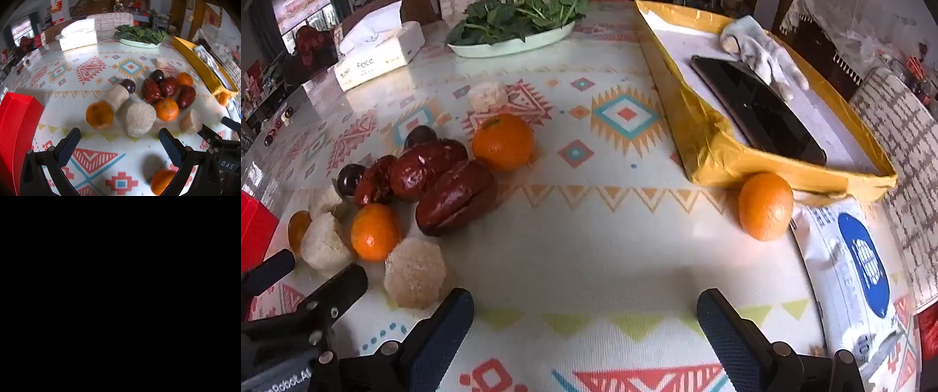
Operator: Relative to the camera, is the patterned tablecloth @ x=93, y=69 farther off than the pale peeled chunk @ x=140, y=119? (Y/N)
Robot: Y
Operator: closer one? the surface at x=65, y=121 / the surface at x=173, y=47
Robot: the surface at x=65, y=121
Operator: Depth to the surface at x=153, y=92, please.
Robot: 4.6 inches
